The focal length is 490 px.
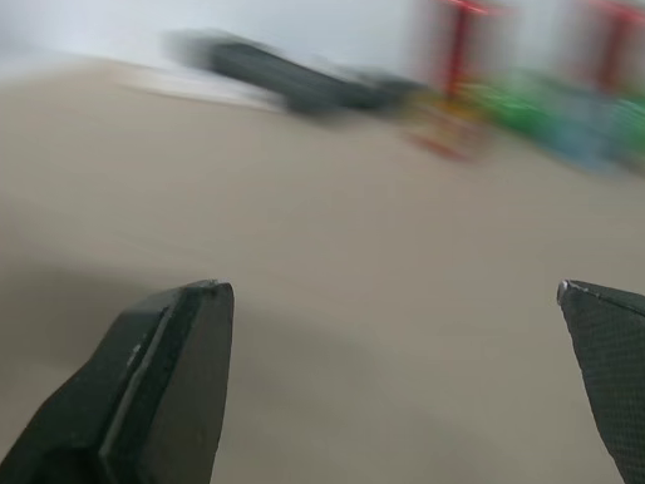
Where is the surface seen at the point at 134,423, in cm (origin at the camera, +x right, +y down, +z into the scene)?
(-2.2, 2.1, 5.7)

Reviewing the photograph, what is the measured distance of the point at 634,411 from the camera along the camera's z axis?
73 millimetres

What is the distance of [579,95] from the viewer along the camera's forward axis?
46.0cm

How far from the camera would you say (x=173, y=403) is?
0.211 ft

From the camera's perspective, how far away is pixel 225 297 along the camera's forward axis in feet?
0.309

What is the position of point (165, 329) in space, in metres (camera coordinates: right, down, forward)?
(-0.022, 0.012, 0.070)

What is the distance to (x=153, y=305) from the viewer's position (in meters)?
0.076

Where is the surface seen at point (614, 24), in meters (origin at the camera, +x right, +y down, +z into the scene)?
(0.264, -0.197, 0.424)

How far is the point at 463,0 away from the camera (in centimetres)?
43.8

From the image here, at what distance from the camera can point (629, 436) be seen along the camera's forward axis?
0.074 meters

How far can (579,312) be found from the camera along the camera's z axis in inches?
3.61

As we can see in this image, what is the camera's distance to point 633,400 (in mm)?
73
